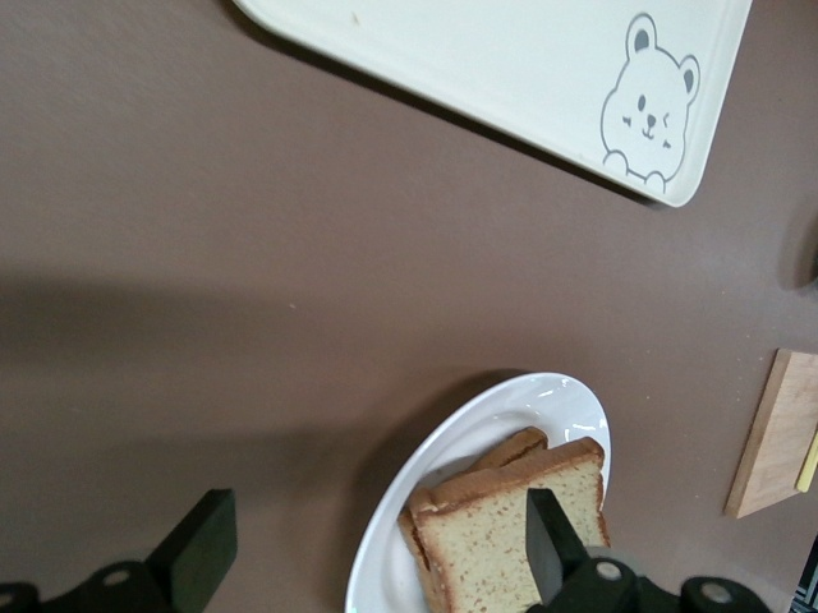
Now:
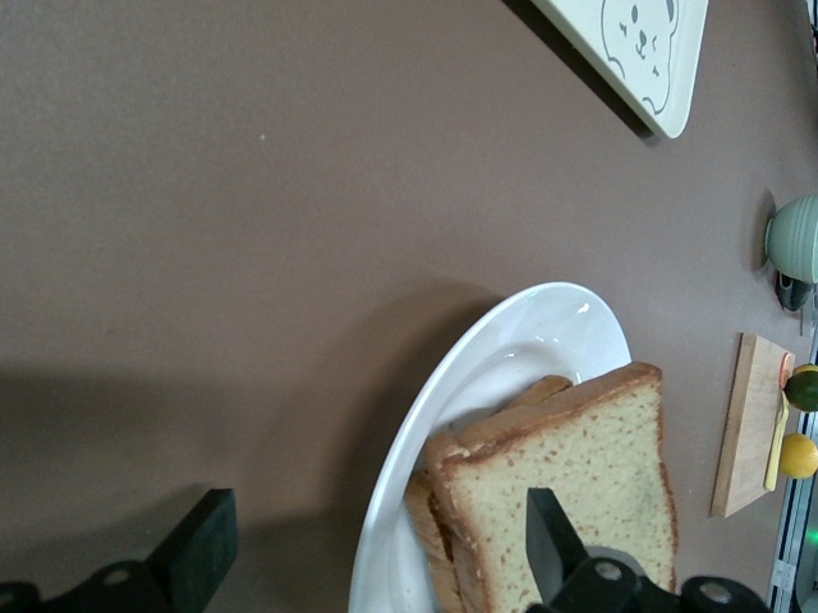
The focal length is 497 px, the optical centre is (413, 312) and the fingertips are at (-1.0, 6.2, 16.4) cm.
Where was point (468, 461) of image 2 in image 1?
[436, 514]
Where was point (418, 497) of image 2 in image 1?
[406, 527]
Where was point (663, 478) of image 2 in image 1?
[601, 527]
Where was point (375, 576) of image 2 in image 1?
[371, 580]
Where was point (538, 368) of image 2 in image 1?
[521, 423]
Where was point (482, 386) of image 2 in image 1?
[469, 440]
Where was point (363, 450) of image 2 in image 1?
[374, 478]
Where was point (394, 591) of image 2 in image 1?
[387, 585]
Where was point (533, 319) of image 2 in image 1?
[515, 396]
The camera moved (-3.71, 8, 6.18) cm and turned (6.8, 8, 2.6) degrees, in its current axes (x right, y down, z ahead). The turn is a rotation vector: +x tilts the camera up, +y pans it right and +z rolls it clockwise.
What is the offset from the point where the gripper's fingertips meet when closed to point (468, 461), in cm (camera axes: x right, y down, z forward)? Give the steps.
Same point in image 1: (436, 514)
Lens distortion: small
With the camera's turn undone = (436, 514) rotated by (-6.8, -8, -2.6) degrees = (377, 587)
Shift in y = 587 − 461 = 126 px
Pixels from centre = 587 − 312 = 275 px
Depth = (focal length × move down − pixels from centre × move ahead) ÷ shift = (497 × 8 − 275 × 6.18) ÷ 126 = (3976 − 1699.5) ÷ 126 = 2276.5 ÷ 126 = 18.1 cm
Right of the camera = (x − centre x) × depth ÷ focal length = (468 − 413) × 18.1 ÷ 497 = 2.0 cm
Down from the camera = (y − centre y) × depth ÷ focal length = (461 − 312) × 18.1 ÷ 497 = 5.4 cm
Offset = (right, down, depth) − fingertips = (2.0, 5.4, 18.1) − (-1.0, 6.2, 16.4) = (3.0, -0.8, 1.7) cm
Between the fingers? no
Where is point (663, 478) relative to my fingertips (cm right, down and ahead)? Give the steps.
Same point in image 1: (601, 527)
Lens distortion: small
With the camera's turn undone = (601, 527) rotated by (-6.8, -8, -2.6) degrees = (545, 582)
Shift in x = 545 − 663 = -118 px
Pixels from centre = 545 − 413 = 132 px
Depth = (focal length × move right − pixels from centre × move ahead) ÷ shift = (497 × (-3.71) − 132 × 6.18) ÷ (-118) = (-1843.87 − 815.76) ÷ (-118) = -2659.63 ÷ (-118) = 22.5 cm
Right of the camera ≈ 11.5 cm
Down from the camera ≈ 7.6 cm
Offset = (right, down, depth) − fingertips = (11.5, 7.6, 22.5) − (-1.0, 6.2, 16.4) = (12.5, 1.4, 6.1) cm
Between the fingers? no
